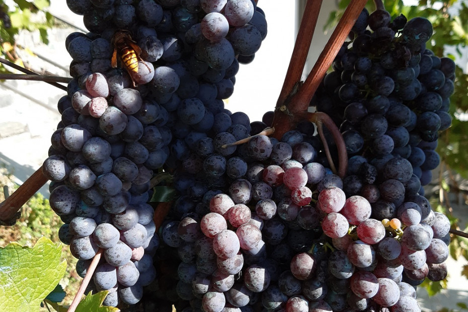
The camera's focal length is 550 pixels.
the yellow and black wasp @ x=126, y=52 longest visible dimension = 26 mm
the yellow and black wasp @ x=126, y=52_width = 15 mm
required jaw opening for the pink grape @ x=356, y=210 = 14 mm
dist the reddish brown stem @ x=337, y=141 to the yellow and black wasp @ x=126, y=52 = 119 mm
